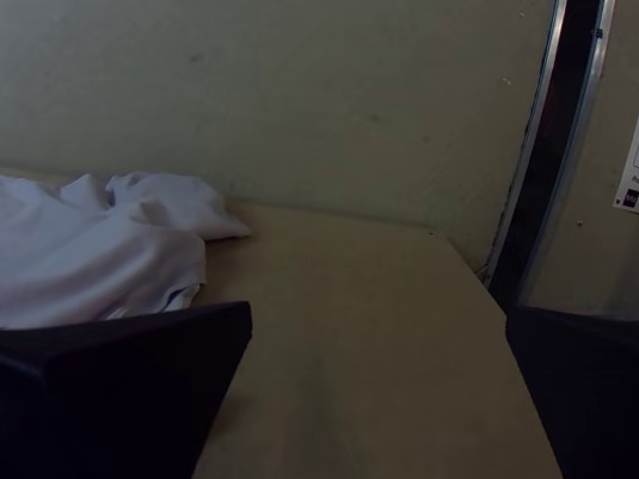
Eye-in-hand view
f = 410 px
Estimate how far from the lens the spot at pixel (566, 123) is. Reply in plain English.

The estimated depth of the spot at pixel (566, 123) from the camera is 53.9 cm.

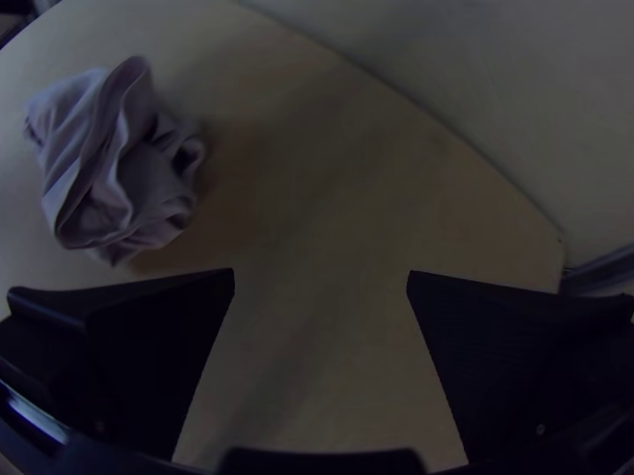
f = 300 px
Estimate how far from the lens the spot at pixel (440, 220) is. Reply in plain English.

The estimated depth of the spot at pixel (440, 220) from the camera is 35.8 cm.

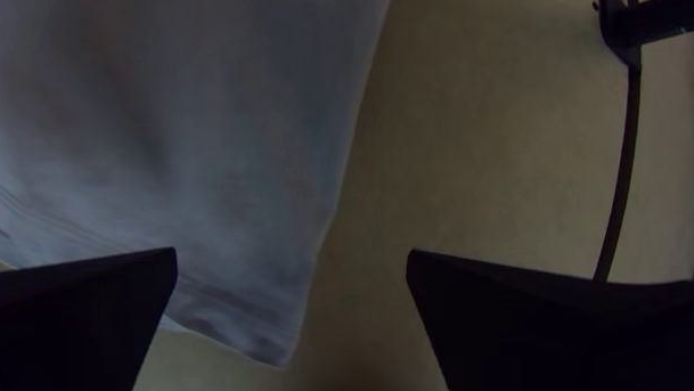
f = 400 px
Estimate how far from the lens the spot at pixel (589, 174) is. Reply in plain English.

The estimated depth of the spot at pixel (589, 174) from the camera is 20.3 cm.

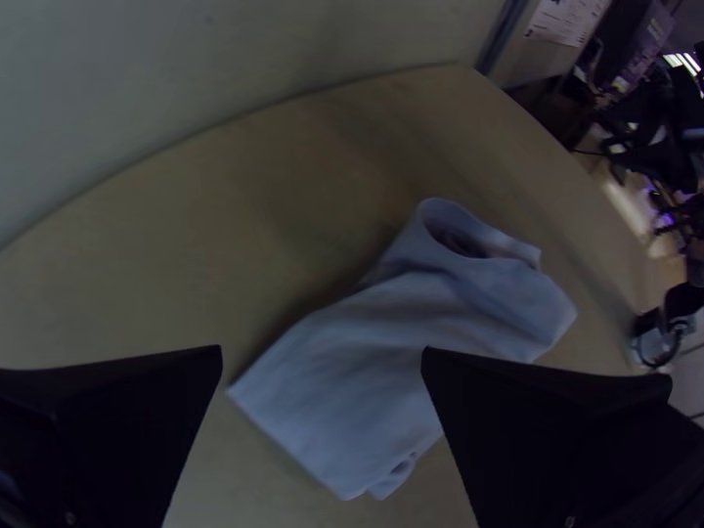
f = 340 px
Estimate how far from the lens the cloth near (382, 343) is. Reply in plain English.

The estimated depth of the cloth near (382, 343) from the camera is 27.6 cm.

